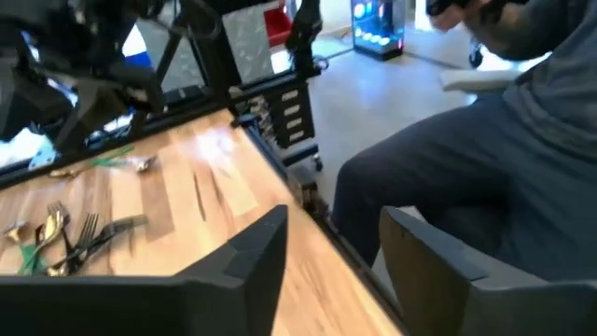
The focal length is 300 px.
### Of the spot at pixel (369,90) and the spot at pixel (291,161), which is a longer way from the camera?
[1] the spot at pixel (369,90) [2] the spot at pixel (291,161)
[1] the spot at pixel (369,90)

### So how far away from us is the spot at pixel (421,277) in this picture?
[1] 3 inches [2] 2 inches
[1] 3 inches

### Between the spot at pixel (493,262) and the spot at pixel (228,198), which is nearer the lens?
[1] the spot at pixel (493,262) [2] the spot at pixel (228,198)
[1] the spot at pixel (493,262)

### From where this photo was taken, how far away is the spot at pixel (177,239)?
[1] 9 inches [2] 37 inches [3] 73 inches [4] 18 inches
[4] 18 inches

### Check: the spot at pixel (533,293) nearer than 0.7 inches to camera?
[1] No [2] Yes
[1] No

